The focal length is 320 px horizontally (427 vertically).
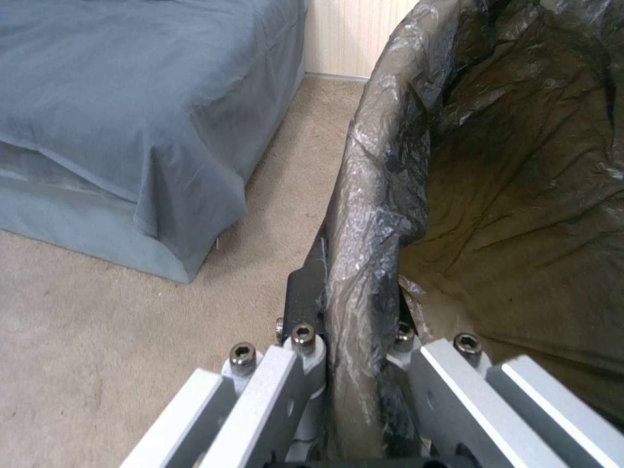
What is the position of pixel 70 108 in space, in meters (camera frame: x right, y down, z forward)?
(-0.327, -0.130, 0.421)

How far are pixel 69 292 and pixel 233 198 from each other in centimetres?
38.7

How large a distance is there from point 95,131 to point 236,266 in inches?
11.99

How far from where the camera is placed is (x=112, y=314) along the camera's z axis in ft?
1.92

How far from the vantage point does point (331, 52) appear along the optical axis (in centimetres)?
106.1

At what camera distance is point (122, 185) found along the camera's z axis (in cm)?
42.9

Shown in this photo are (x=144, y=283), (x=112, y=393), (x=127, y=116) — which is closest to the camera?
(x=127, y=116)

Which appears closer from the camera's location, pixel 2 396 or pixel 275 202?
pixel 2 396

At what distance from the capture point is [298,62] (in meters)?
0.90

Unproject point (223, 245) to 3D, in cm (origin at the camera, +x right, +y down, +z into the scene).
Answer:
(-19.0, 1.4, 68.0)

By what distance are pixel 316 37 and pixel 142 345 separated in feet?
2.85

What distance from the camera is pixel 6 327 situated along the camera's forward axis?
0.56m

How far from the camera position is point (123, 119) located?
40.9 centimetres

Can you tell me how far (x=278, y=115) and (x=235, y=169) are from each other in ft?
0.80

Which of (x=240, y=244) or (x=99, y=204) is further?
(x=240, y=244)

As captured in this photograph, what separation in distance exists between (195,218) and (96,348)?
265 mm

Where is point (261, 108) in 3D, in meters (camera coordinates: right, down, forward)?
(-0.104, -0.199, 0.652)

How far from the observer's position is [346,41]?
40.48 inches

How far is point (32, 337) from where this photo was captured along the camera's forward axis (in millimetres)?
555

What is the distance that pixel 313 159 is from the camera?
2.738 ft

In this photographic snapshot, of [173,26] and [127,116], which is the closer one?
[127,116]

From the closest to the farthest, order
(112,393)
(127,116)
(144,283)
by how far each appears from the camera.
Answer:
1. (127,116)
2. (112,393)
3. (144,283)

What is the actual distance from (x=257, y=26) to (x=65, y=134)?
0.37m
